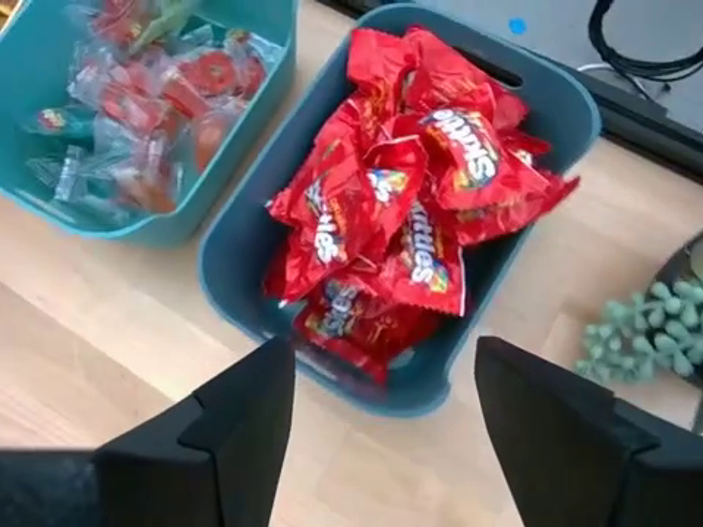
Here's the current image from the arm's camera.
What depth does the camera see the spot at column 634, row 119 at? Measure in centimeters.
31.4 centimeters
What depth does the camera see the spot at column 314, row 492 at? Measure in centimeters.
28.0 centimeters
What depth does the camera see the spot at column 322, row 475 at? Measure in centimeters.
28.3 centimeters
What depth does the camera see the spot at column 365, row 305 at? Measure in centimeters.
26.8 centimeters
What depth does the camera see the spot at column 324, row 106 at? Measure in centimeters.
26.8 centimeters
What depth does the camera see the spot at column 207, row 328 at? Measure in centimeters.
30.7 centimeters
